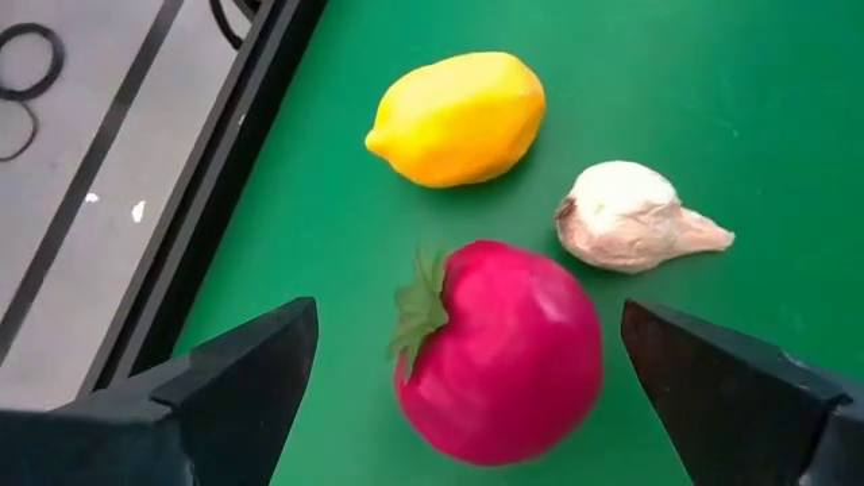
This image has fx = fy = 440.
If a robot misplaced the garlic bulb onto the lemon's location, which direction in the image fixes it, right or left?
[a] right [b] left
[a]
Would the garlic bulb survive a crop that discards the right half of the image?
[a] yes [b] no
[b]
